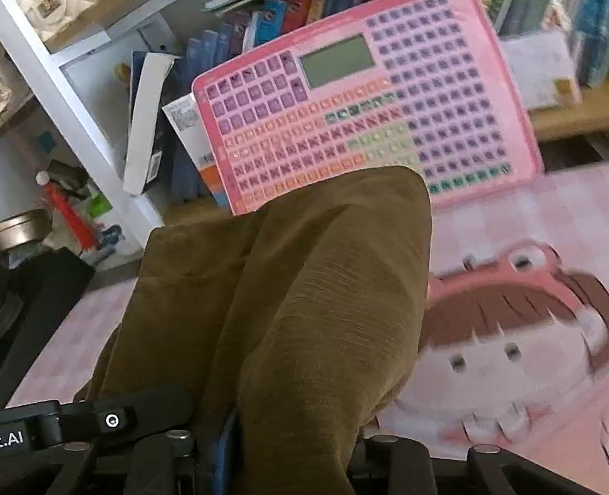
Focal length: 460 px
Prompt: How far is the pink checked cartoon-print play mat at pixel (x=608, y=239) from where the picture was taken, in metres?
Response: about 0.307 m

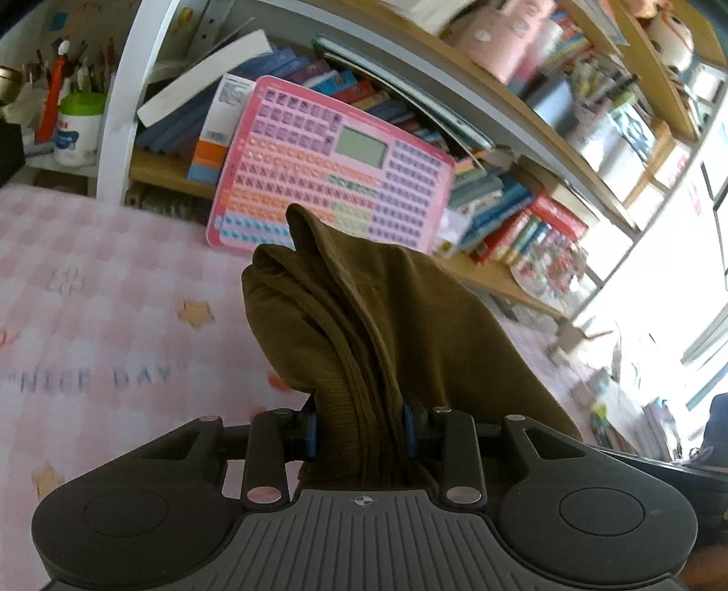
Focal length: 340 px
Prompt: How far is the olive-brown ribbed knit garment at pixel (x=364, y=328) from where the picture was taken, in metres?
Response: about 0.139 m

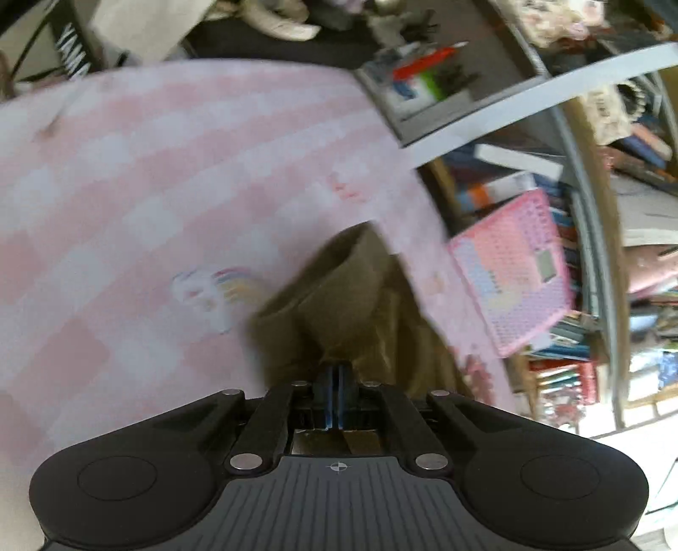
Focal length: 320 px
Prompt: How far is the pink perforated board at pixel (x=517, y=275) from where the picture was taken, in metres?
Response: about 0.533 m

